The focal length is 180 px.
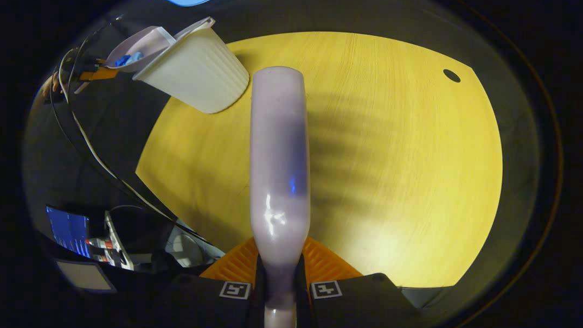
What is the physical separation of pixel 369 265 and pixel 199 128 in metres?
0.454

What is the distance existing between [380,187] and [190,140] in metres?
0.400

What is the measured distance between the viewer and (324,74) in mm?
294

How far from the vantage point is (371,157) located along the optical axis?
24.3 cm

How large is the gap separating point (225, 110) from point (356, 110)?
260 millimetres

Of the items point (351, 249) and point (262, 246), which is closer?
point (262, 246)

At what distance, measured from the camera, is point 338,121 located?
266mm

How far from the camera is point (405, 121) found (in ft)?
0.775

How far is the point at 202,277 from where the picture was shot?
6.1 cm

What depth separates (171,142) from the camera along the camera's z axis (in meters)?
0.376

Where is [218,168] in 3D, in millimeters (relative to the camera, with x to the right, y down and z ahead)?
(-141, 9, 313)

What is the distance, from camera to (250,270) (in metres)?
0.081

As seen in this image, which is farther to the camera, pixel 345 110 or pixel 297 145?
pixel 345 110

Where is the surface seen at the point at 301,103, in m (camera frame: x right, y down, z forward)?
(0.007, -0.042, 0.102)

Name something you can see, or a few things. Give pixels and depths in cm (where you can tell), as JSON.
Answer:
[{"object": "yellow desktop", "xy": [389, 161], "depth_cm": 23.5}, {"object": "bin", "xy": [197, 70], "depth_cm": 20.9}, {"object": "small broom", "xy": [278, 161], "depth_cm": 9.2}, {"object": "dustpan", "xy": [140, 48]}]

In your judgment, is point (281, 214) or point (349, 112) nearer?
point (281, 214)

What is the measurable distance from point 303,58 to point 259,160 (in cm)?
34.7

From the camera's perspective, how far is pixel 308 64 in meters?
0.310
